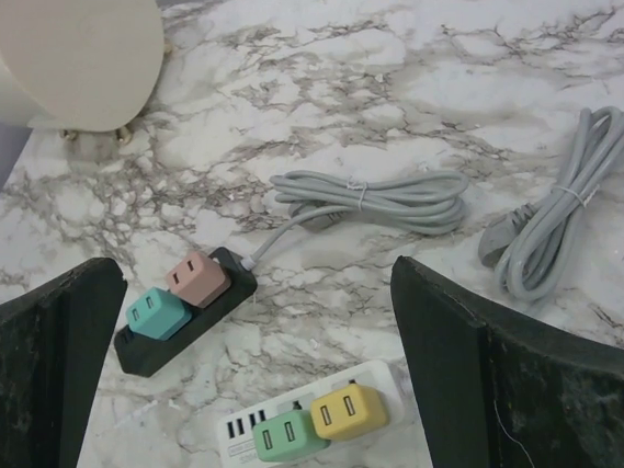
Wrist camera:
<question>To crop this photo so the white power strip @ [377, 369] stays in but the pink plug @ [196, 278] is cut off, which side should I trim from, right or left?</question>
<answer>left</answer>
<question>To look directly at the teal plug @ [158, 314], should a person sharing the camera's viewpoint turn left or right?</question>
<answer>left</answer>
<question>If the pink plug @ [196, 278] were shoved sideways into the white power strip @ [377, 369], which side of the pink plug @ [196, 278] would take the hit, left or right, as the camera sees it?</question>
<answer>right</answer>
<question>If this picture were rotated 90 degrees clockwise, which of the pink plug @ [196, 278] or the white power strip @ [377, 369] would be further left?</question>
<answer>the white power strip</answer>
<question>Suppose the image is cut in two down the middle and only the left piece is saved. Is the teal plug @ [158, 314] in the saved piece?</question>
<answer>yes</answer>
